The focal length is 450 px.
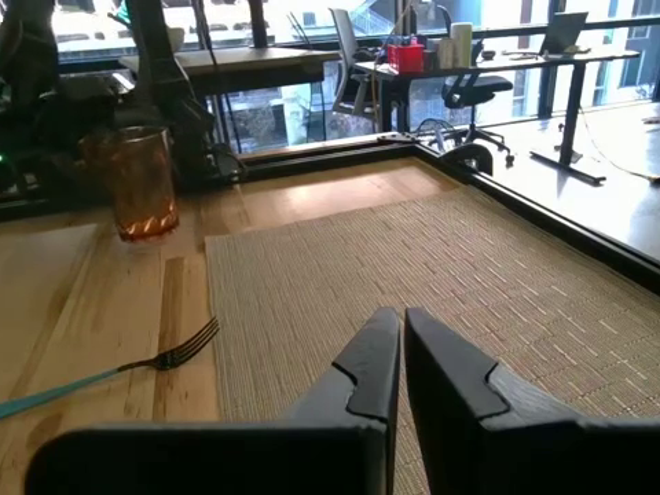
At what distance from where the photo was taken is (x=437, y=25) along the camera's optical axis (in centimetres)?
306.6

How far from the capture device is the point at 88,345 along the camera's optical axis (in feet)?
1.217

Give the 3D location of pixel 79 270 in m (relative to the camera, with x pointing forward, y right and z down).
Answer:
(0.494, -0.266, 0.024)

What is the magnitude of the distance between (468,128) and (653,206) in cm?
145.5

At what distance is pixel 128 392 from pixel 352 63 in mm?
2832

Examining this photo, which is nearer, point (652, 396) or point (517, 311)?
point (652, 396)

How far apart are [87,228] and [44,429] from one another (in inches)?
13.97

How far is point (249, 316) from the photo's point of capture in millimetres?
387

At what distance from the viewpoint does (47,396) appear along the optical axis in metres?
0.323

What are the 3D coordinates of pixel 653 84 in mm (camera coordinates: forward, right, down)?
(3955, 3020, -1522)

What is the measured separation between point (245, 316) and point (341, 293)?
3.42 inches

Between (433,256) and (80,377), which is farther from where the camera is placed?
(433,256)

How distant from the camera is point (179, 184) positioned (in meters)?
0.679

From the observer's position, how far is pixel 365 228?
526mm

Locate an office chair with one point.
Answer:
(466,84)

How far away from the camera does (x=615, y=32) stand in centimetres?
368.4

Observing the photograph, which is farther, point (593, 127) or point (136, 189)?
point (593, 127)

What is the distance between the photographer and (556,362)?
0.308 meters
